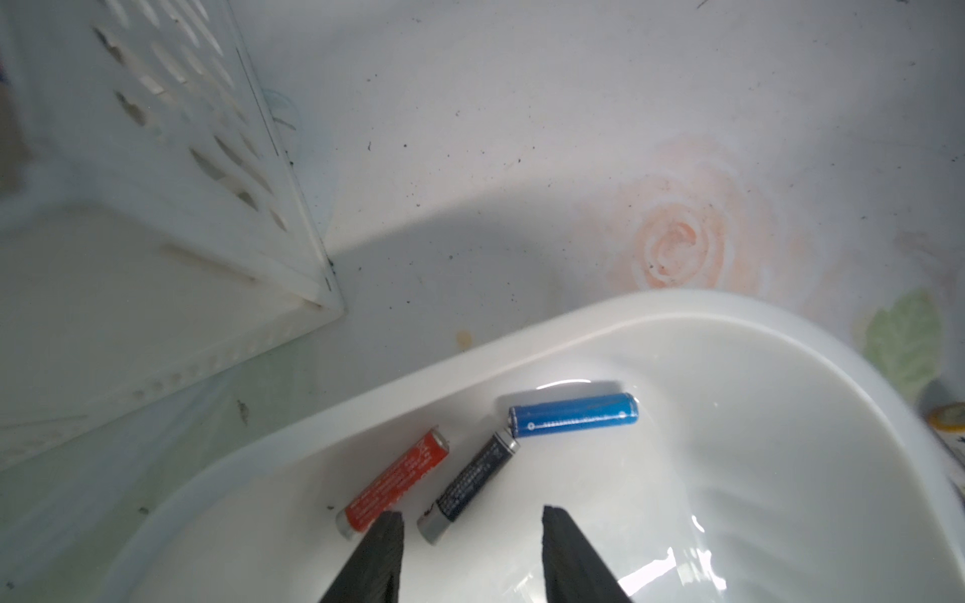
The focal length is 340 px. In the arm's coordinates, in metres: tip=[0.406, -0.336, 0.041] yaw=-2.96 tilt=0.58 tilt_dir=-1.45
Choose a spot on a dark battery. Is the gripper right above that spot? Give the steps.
Dark battery: at (500, 446)
Spot straight below the gripper: (471, 488)
Offset right in the picture ≈ 0.010 m
Offset up in the picture ≈ 0.012 m
Picture right, in the arm's axes = (cos(yaw), sin(yaw)) = (cos(-2.96), sin(-2.96)) = (-0.984, -0.181)
Picture up, in the arm's axes = (-sin(yaw), cos(yaw)) = (0.181, -0.984)
Move = offset right × picture right + offset up × picture up = 0.010 × (-0.984, -0.181) + 0.012 × (0.181, -0.984) = (-0.008, -0.014) m
New position = tip + move = (0.406, -0.336) + (-0.008, -0.014) = (0.398, -0.350) m
Distance to move = √((-0.008)² + (-0.014)²) = 0.016 m
Lined up (within 0.02 m)? 0.016 < 0.02, so yes
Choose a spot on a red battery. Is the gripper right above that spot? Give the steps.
Red battery: at (383, 493)
Spot straight below the gripper: (471, 488)
Offset right in the picture ≈ -0.029 m
Offset up in the picture ≈ -0.001 m
Picture right, in the arm's axes = (cos(yaw), sin(yaw)) = (cos(-2.96), sin(-2.96)) = (-0.984, -0.181)
Picture up, in the arm's axes = (-sin(yaw), cos(yaw)) = (0.181, -0.984)
Move = offset right × picture right + offset up × picture up = -0.029 × (-0.984, -0.181) + (-0.001) × (0.181, -0.984) = (0.028, 0.006) m
New position = tip + move = (0.406, -0.336) + (0.028, 0.006) = (0.434, -0.330) m
Distance to move = √(0.028² + 0.006²) = 0.029 m
Lined up (within 0.02 m)? 0.029 ≥ 0.02, so no
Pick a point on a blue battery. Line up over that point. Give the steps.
Blue battery: at (571, 415)
Spot straight below the gripper: (471, 488)
Offset right in the picture ≈ 0.034 m
Offset up in the picture ≈ 0.022 m
Picture right, in the arm's axes = (cos(yaw), sin(yaw)) = (cos(-2.96), sin(-2.96)) = (-0.984, -0.181)
Picture up, in the arm's axes = (-sin(yaw), cos(yaw)) = (0.181, -0.984)
Move = offset right × picture right + offset up × picture up = 0.034 × (-0.984, -0.181) + 0.022 × (0.181, -0.984) = (-0.029, -0.028) m
New position = tip + move = (0.406, -0.336) + (-0.029, -0.028) = (0.377, -0.364) m
Distance to move = √((-0.029)² + (-0.028)²) = 0.040 m
Lined up before moving (within 0.02 m)? 0.040 ≥ 0.02, so no
